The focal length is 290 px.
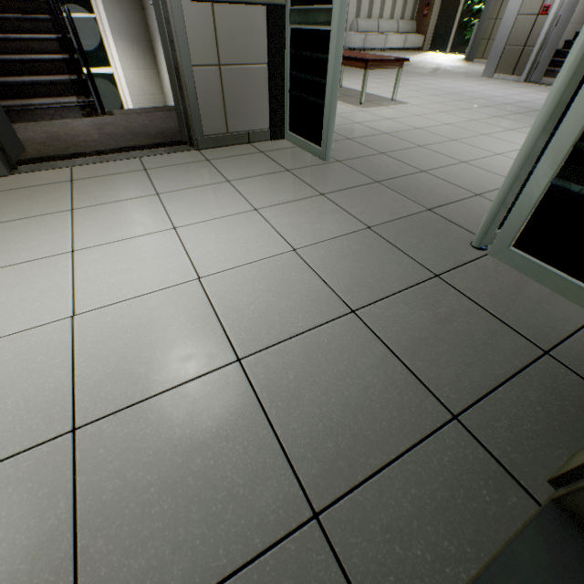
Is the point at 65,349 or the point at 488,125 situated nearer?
the point at 65,349

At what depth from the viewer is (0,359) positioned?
39.4 inches

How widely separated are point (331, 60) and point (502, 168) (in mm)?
1675

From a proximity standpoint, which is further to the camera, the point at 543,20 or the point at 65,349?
the point at 543,20

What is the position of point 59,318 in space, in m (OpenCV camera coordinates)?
(-0.91, 0.11, 1.14)

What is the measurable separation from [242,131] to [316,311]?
2.31 metres

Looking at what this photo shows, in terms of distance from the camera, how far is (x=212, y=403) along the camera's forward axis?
0.90 metres

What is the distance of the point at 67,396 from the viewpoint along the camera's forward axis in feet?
2.98

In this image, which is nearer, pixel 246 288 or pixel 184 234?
pixel 246 288

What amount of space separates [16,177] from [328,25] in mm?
2478

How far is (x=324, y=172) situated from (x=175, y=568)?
2.35 m

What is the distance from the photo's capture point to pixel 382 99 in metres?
4.69

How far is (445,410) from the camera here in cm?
90

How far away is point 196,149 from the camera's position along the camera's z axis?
2.67 meters

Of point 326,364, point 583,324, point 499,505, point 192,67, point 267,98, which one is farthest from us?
point 267,98

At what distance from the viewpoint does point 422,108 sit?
4281mm

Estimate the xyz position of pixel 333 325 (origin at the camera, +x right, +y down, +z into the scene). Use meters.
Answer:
(0.16, 0.13, 1.15)

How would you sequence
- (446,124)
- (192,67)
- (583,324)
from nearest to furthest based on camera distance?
1. (583,324)
2. (192,67)
3. (446,124)

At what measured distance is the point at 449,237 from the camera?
165 centimetres

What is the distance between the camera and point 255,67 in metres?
2.50

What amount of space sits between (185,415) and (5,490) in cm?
44

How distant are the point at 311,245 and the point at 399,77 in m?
4.38

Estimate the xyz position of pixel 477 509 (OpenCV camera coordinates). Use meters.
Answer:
(0.46, 0.53, 0.72)
